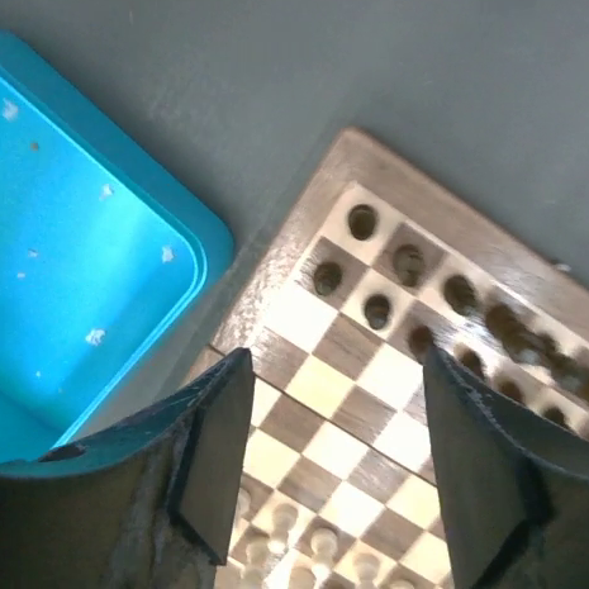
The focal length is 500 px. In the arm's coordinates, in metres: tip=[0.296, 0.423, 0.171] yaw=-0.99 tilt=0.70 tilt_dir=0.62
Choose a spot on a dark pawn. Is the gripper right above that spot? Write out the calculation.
Dark pawn: at (379, 307)
Where the gripper would land: (349, 288)
Error right in the image: about 0.016 m
Error up in the image: about -0.010 m
Image right, in the arm's axes = (cos(yaw), sin(yaw)) = (cos(-0.99), sin(-0.99)) = (0.549, -0.836)
Image up, in the arm's axes = (-sin(yaw), cos(yaw)) = (0.836, 0.549)
Move = error right * image right + error up * image up = 0.016 * (0.549, -0.836) + (-0.010) * (0.836, 0.549) = (0.000, -0.019) m
Goal = tip + move = (0.296, 0.423) + (0.000, -0.019) = (0.296, 0.404) m
Distance to move = sqrt(0.000^2 + (-0.019)^2) = 0.019 m
Lined up (within 0.02 m)? 0.019 < 0.02, so yes
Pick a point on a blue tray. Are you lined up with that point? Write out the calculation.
Blue tray: at (80, 247)
Where the gripper would land: (349, 288)
Error right in the image: about -0.162 m
Error up in the image: about 0.018 m
Image right, in the arm's axes = (cos(yaw), sin(yaw)) = (cos(-0.99), sin(-0.99)) = (0.549, -0.836)
Image up, in the arm's axes = (-sin(yaw), cos(yaw)) = (0.836, 0.549)
Move = error right * image right + error up * image up = -0.162 * (0.549, -0.836) + 0.018 * (0.836, 0.549) = (-0.074, 0.145) m
Goal = tip + move = (0.296, 0.423) + (-0.074, 0.145) = (0.222, 0.568) m
Distance to move = sqrt((-0.074)^2 + 0.145^2) = 0.163 m
Lined up (within 0.02 m)? 0.163 >= 0.02, so no
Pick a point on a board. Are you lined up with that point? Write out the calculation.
Board: at (340, 450)
Where the gripper would land: (349, 288)
Error right in the image: about -0.005 m
Error up in the image: about -0.098 m
Image right, in the arm's axes = (cos(yaw), sin(yaw)) = (cos(-0.99), sin(-0.99)) = (0.549, -0.836)
Image up, in the arm's axes = (-sin(yaw), cos(yaw)) = (0.836, 0.549)
Move = error right * image right + error up * image up = -0.005 * (0.549, -0.836) + (-0.098) * (0.836, 0.549) = (-0.085, -0.050) m
Goal = tip + move = (0.296, 0.423) + (-0.085, -0.050) = (0.211, 0.373) m
Distance to move = sqrt((-0.085)^2 + (-0.050)^2) = 0.099 m
Lined up (within 0.02 m)? 0.099 >= 0.02, so no
